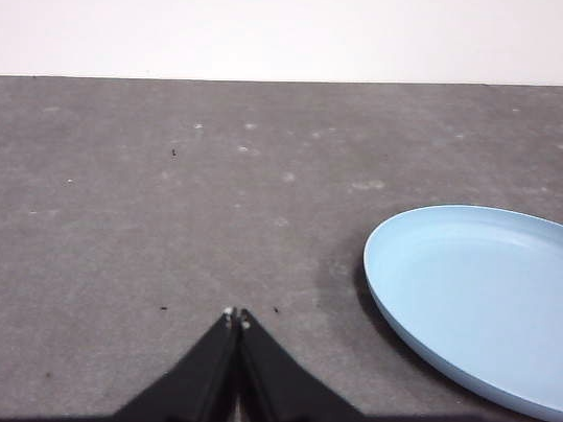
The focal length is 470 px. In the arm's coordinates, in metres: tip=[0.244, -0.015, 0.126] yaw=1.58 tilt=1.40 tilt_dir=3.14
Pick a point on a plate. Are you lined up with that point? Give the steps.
Plate: pixel (478, 296)
Where the gripper would land if it went straight down: below the picture
Gap right in the picture ≈ 0.172 m
Gap up in the picture ≈ 0.168 m
Picture right, in the arm's axes = (cos(yaw), sin(yaw)) = (cos(1.58), sin(1.58)) = (-0.009, 1.000)
Picture up, in the arm's axes = (-sin(yaw), cos(yaw)) = (-1.000, -0.009)
Move = gap right × picture right + gap up × picture up = 0.172 × (-0.009, 1.000) + 0.168 × (-1.000, -0.009) = (-0.170, 0.170) m
Goal = tip + move = (0.244, -0.015) + (-0.170, 0.170) = (0.074, 0.155) m
Length of the move = √((-0.170)² + 0.170²) = 0.240 m
Lined up (within 0.02 m)? 0.240 ≥ 0.02, so no
